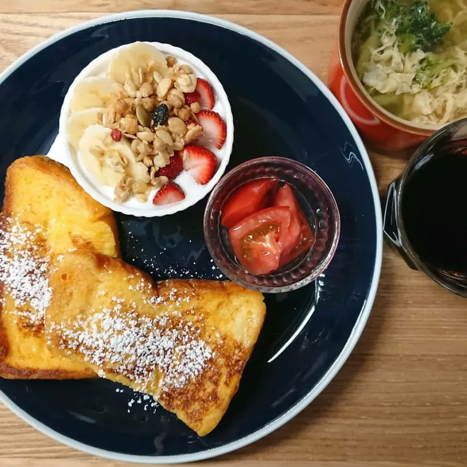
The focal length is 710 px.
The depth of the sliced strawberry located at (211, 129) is 39.0 cm.
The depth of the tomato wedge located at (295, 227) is 39.0 cm.
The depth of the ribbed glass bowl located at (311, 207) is 41.3 cm.
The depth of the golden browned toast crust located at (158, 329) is 39.6 cm.
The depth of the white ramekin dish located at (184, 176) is 39.3 cm.
